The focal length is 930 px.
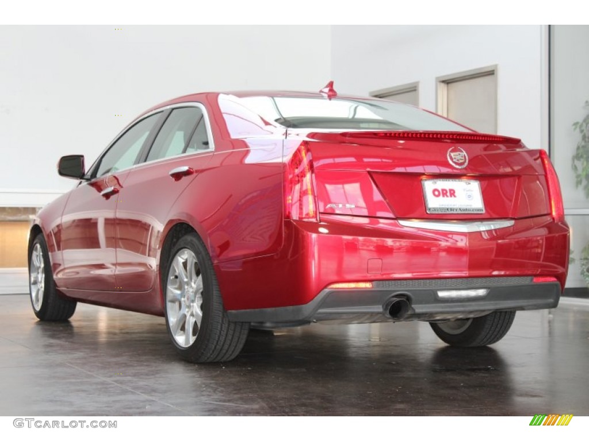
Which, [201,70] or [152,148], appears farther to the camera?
[201,70]

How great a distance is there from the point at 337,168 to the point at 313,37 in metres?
9.87

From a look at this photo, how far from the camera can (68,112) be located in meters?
11.6

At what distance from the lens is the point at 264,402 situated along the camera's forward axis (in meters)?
3.82

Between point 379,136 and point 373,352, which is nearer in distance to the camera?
point 379,136

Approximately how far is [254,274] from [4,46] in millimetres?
7982

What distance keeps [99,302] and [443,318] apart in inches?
99.3

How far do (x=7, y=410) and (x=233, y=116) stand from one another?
2.00 meters

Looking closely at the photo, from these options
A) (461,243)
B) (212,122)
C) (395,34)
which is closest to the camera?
(461,243)

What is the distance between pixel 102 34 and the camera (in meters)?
12.0

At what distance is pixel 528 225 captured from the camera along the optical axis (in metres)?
4.48

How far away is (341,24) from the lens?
1366 centimetres

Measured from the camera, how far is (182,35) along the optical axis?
12.6m

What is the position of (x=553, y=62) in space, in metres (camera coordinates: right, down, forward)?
(2.74, -1.67, 9.84)

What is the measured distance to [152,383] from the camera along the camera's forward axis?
14.1 ft

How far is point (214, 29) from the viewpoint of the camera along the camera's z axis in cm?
1280

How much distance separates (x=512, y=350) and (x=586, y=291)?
174 inches

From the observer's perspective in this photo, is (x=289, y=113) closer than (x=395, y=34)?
Yes

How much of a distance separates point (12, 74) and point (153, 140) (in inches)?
245

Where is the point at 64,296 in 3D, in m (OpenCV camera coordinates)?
(-1.72, 0.57, 6.97)

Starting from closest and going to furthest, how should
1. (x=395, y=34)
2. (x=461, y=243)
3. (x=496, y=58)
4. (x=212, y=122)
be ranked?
(x=461, y=243)
(x=212, y=122)
(x=496, y=58)
(x=395, y=34)

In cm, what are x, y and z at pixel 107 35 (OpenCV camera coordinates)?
(-241, -239, 1201)

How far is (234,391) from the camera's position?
13.4ft
